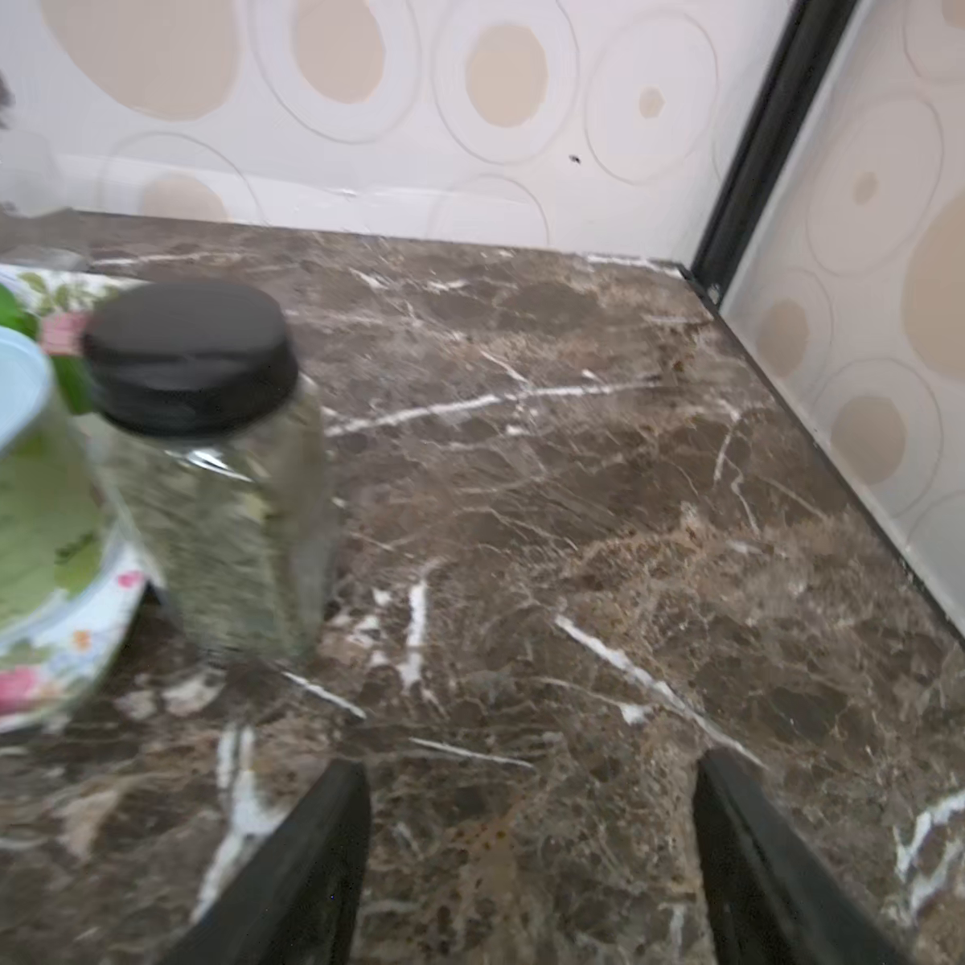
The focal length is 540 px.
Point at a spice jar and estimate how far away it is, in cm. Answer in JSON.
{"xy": [211, 447], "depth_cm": 11.8}
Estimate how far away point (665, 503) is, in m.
0.26
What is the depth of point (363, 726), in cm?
17.1
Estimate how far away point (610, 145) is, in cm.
42.0
